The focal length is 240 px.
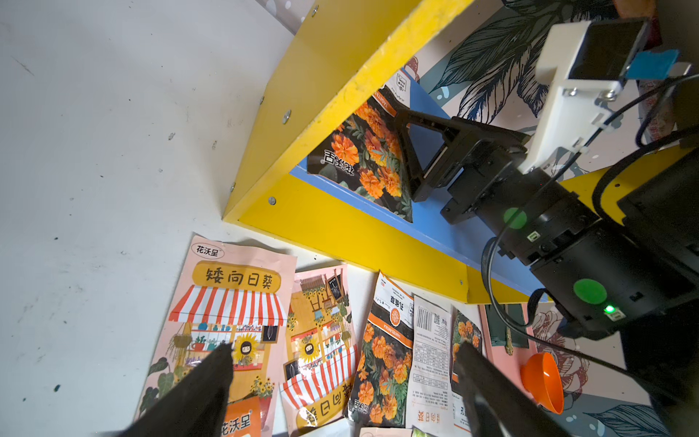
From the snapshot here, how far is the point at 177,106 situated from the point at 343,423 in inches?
14.74

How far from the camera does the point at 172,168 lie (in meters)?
0.244

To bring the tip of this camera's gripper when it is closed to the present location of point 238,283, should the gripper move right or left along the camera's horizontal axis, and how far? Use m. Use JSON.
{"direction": "left", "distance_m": 0.105}

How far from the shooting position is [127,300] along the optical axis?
19.8cm

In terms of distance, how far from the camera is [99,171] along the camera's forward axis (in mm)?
208

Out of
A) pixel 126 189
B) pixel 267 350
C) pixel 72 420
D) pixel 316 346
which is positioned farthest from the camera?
pixel 316 346

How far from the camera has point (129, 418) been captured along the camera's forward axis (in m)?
0.181

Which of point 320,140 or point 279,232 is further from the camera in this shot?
point 279,232

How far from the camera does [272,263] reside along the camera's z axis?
0.273 m

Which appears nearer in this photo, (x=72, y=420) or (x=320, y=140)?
(x=320, y=140)

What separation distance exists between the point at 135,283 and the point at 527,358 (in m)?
0.823

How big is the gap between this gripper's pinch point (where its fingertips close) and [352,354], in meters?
0.246

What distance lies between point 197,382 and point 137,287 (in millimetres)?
183

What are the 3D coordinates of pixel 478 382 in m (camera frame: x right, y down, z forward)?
(0.043, 0.051, 0.079)

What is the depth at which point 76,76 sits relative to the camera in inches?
8.48

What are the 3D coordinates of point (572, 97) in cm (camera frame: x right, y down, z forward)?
(14.8, -7.0, 16.0)

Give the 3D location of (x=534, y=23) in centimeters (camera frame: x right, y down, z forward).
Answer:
(31.0, -29.1, 40.0)

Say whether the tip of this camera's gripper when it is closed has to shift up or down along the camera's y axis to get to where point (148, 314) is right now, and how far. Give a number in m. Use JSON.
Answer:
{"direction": "down", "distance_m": 0.028}

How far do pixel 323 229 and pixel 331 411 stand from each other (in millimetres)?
195

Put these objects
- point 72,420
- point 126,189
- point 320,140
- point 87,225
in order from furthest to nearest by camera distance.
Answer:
point 126,189 > point 87,225 > point 72,420 > point 320,140

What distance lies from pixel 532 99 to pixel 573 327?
1.669ft

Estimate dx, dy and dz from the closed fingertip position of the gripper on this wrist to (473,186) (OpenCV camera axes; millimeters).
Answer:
(95, -69, 87)

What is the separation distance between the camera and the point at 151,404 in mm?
189

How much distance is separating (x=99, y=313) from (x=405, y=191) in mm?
260

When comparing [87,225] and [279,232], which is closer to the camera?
[87,225]

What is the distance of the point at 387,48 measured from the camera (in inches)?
3.61

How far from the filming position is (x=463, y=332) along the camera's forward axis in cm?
48.2
